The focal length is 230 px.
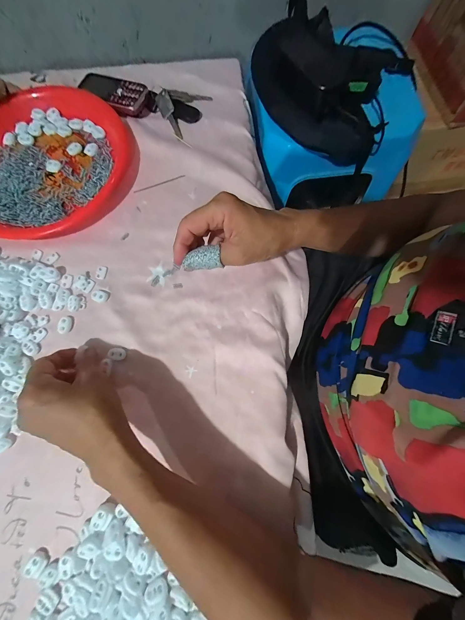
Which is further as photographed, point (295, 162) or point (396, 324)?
point (295, 162)

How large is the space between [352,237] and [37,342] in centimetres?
42.5

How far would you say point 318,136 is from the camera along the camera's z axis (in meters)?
0.380

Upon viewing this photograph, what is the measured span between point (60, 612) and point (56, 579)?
0.093 feet

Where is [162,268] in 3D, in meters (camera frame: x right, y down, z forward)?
(-0.097, -0.057, 0.319)

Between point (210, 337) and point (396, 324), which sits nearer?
point (396, 324)

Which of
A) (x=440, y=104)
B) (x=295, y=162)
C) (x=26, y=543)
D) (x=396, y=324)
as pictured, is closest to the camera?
(x=396, y=324)

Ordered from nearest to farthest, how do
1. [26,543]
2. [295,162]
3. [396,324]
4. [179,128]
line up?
1. [396,324]
2. [26,543]
3. [179,128]
4. [295,162]

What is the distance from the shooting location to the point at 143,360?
0.290 meters

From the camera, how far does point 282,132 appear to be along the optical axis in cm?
38.1

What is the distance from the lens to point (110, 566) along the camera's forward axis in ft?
0.753

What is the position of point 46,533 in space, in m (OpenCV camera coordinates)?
(-0.201, 0.242, 0.248)

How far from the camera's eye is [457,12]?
47.4 centimetres

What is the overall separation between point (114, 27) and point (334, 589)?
0.962m

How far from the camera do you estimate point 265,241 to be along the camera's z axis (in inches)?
9.42

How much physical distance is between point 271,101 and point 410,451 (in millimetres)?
493

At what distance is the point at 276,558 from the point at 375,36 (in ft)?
2.604

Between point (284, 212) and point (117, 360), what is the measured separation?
0.268 metres

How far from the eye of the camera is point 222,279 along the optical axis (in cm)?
31.3

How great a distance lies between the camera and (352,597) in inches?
6.87

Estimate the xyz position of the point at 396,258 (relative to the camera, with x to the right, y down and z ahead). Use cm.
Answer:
(16.3, -5.1, 22.8)

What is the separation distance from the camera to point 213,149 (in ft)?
1.176
